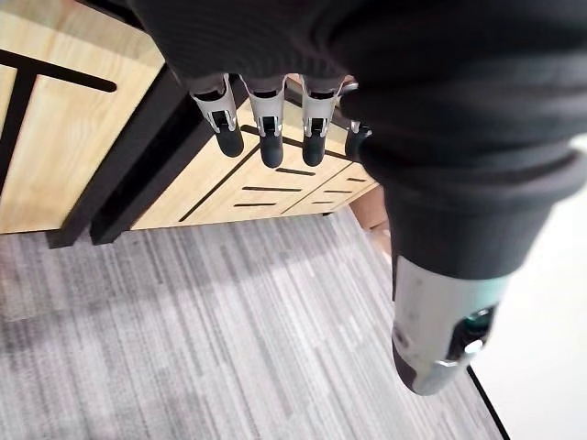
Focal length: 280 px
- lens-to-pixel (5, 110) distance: 288 millimeters.
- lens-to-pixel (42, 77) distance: 273 millimeters.
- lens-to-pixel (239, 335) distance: 869 millimeters.
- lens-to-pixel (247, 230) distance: 1121 millimeters.
